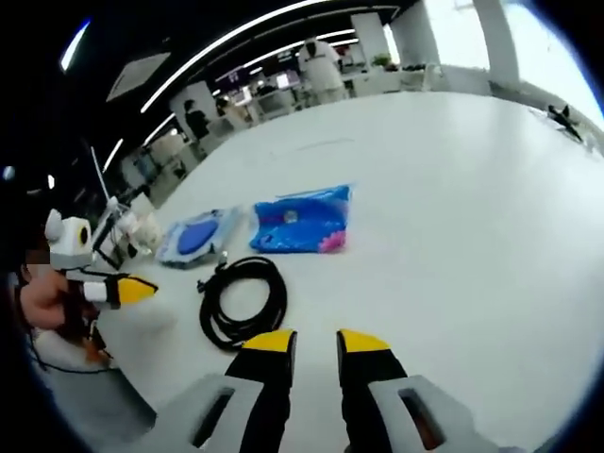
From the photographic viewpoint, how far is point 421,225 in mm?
192

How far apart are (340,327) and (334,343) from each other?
0.58 inches

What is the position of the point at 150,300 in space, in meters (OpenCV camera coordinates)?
(-0.287, 0.116, 0.258)

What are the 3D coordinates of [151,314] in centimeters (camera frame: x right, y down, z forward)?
(-26.5, 13.1, 23.3)

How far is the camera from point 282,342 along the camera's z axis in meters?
0.083

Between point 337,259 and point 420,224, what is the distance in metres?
0.099

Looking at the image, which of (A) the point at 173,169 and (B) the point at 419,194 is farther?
(A) the point at 173,169

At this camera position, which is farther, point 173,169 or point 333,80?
point 173,169

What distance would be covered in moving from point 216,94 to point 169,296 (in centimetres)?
445.6

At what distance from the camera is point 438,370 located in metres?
0.098

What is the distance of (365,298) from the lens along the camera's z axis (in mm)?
162

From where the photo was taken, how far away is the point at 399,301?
14.9 centimetres

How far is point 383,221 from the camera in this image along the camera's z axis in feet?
0.703

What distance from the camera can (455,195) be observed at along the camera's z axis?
201 millimetres

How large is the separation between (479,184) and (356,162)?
0.681 feet

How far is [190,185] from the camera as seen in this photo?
0.625 metres

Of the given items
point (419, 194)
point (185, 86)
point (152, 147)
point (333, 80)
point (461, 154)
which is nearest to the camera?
point (419, 194)

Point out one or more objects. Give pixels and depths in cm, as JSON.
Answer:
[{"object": "white table", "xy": [453, 208], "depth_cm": 19.0}]
